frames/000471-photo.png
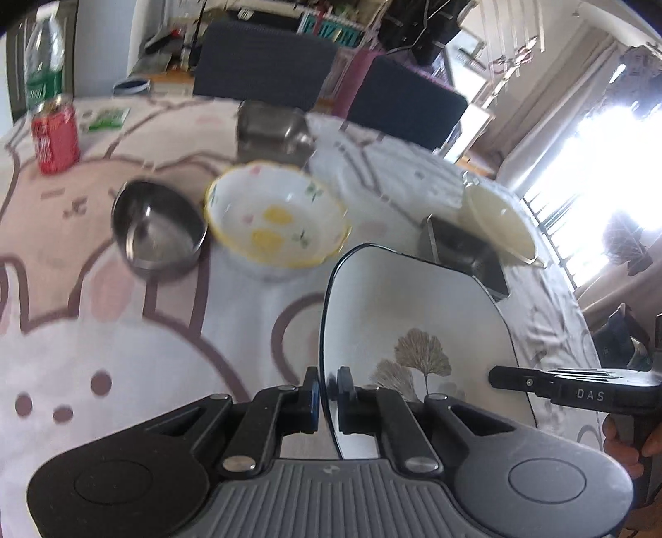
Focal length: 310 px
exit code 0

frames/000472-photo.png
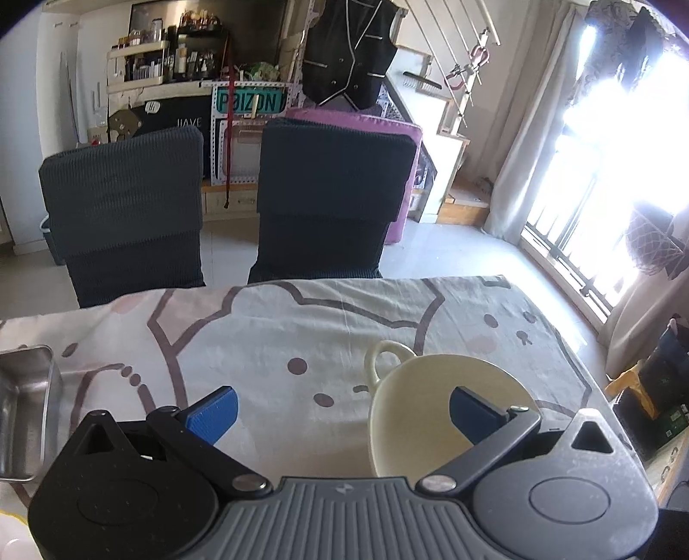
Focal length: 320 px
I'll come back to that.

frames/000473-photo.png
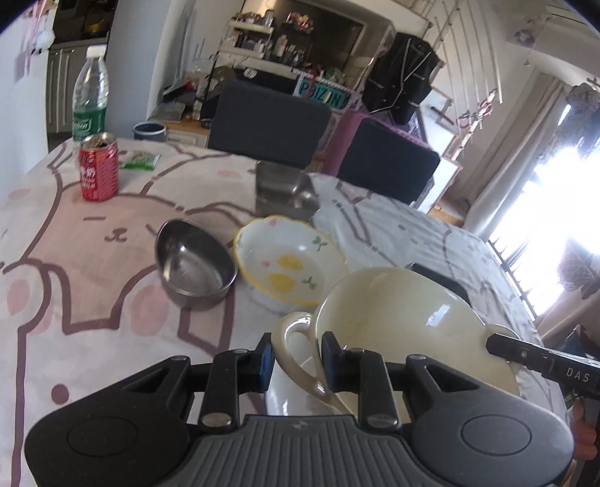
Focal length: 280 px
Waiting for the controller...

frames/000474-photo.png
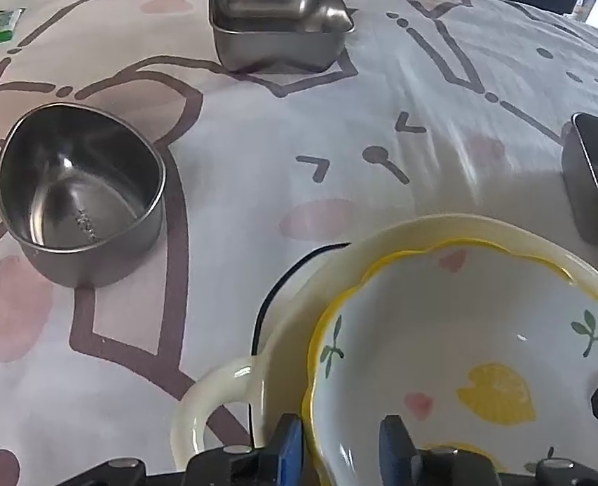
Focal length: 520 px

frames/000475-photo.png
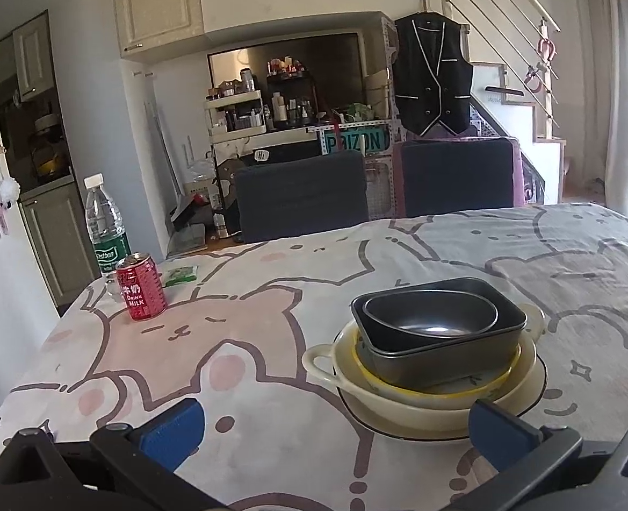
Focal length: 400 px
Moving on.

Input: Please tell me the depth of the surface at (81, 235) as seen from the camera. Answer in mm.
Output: 2262 mm
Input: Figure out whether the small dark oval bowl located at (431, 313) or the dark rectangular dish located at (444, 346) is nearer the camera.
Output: the dark rectangular dish
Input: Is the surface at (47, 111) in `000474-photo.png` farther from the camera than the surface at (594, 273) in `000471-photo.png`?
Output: no
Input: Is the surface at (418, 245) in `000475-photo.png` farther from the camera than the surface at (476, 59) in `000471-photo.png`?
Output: no
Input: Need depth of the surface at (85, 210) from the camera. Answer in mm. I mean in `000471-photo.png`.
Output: 254 mm
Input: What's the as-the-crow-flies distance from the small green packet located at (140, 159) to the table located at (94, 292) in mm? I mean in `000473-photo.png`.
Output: 312 mm
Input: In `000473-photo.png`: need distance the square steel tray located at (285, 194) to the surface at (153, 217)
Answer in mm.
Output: 252 mm
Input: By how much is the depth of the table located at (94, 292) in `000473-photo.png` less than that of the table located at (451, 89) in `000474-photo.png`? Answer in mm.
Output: 158 mm
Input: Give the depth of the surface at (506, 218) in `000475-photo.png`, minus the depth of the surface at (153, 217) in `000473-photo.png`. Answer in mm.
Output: 424 mm
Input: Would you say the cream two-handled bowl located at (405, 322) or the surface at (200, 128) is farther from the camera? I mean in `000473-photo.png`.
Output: the surface at (200, 128)
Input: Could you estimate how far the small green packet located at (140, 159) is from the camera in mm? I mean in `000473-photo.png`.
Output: 441 mm
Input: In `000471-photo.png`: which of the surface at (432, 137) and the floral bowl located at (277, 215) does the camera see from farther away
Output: the surface at (432, 137)
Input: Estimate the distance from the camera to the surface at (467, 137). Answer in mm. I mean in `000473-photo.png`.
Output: 1944 mm
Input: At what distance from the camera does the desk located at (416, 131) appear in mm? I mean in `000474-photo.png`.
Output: 367 mm
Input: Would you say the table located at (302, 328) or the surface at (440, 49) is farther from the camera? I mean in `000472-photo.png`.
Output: the surface at (440, 49)
